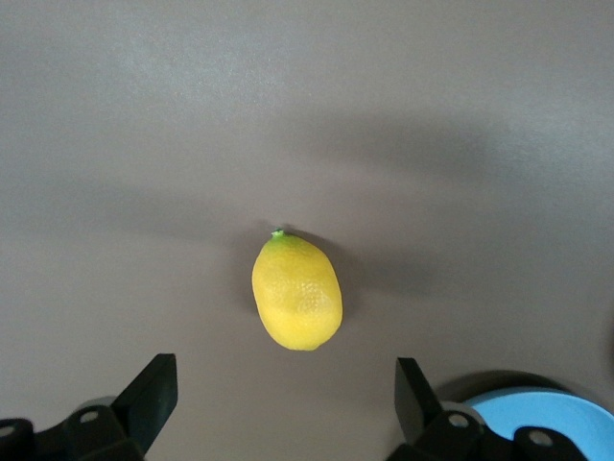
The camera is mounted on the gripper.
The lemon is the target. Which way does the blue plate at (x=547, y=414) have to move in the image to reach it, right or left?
Left

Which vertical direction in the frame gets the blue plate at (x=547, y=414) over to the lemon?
Up

